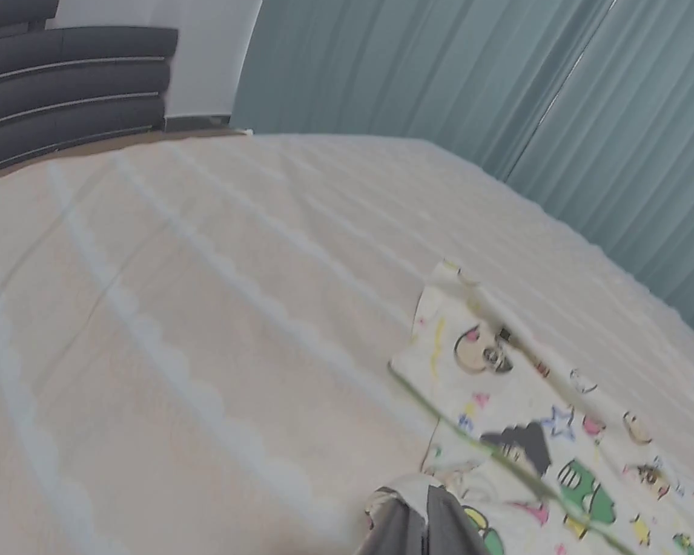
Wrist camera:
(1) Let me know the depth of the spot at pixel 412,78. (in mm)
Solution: The estimated depth of the spot at pixel 412,78 from the camera is 1335 millimetres.
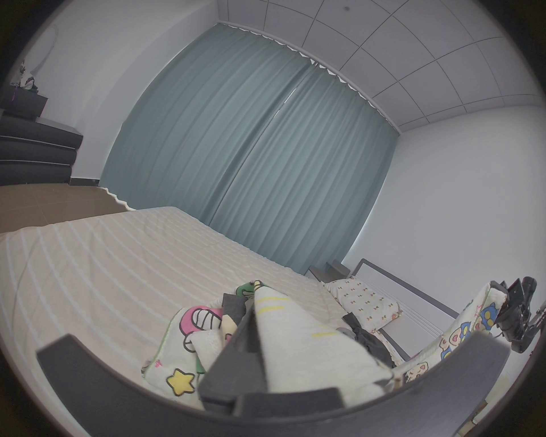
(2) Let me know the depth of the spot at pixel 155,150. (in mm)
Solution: The estimated depth of the spot at pixel 155,150 from the camera is 1280 millimetres.
